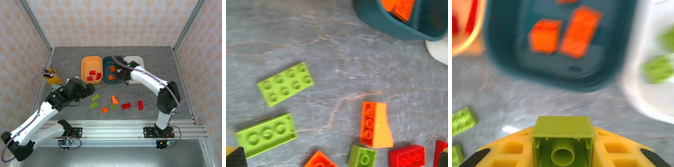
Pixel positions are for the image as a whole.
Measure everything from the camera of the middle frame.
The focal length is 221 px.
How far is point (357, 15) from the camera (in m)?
0.338
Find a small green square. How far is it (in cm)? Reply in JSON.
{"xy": [362, 158], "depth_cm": 30.7}
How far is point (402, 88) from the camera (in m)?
0.381
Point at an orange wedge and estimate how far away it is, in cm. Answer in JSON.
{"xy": [375, 124], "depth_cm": 30.8}
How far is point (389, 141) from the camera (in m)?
0.321
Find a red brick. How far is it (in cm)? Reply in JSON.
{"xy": [408, 158], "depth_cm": 35.5}
